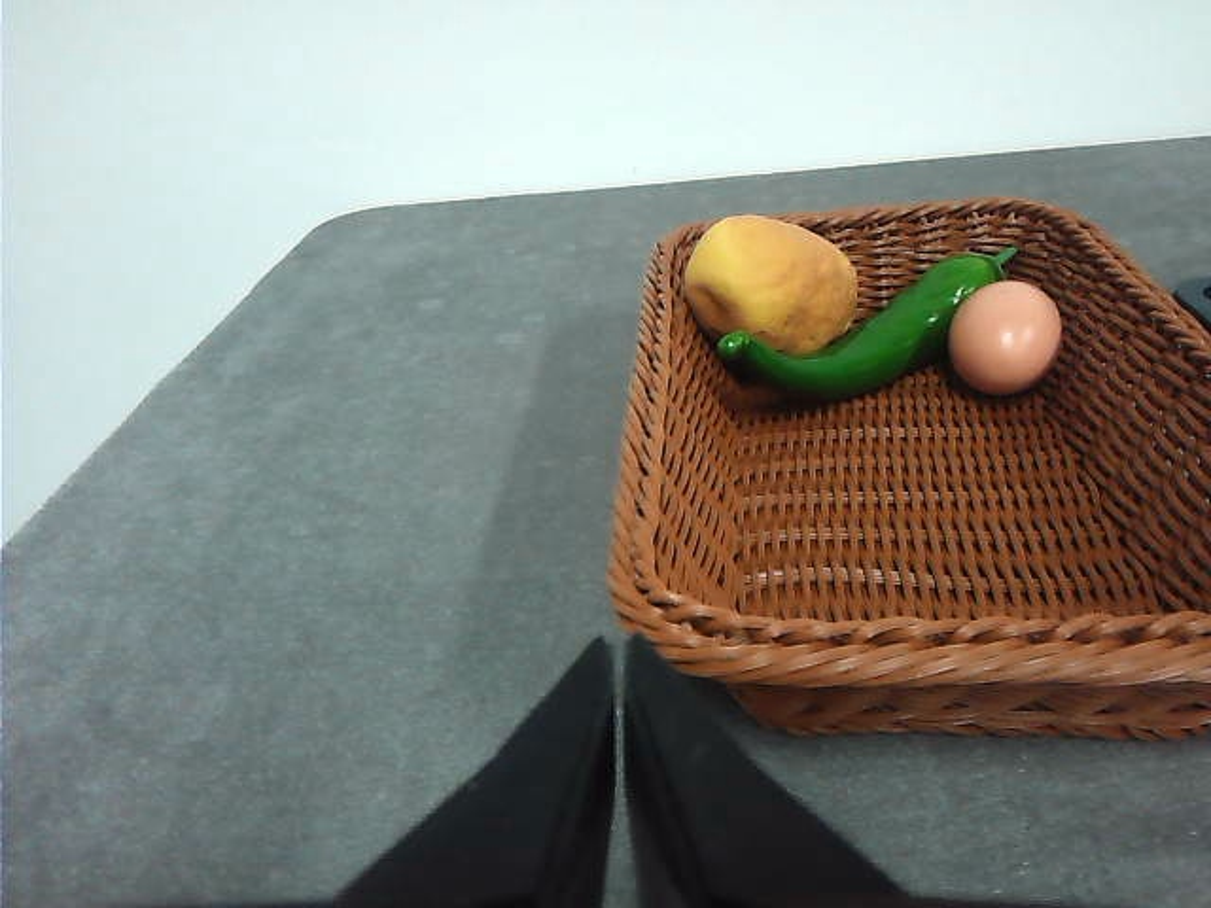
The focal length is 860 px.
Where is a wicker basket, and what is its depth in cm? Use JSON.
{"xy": [850, 653], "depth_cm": 19.4}
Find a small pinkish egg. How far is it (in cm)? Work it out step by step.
Location: (1001, 337)
Edges: (963, 380), (1047, 295)
Size in the image = √((1047 − 963)² + (380 − 295)²) = 120 px
Real size ≈ 4.7 cm
Distance from the camera = focal length × real size ÷ size in the image = 860 × 4.7 ÷ 120 = 33.7 cm
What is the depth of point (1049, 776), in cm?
23.0
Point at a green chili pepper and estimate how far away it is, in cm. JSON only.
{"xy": [873, 341], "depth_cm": 36.8}
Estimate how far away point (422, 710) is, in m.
0.269
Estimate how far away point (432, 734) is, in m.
0.260
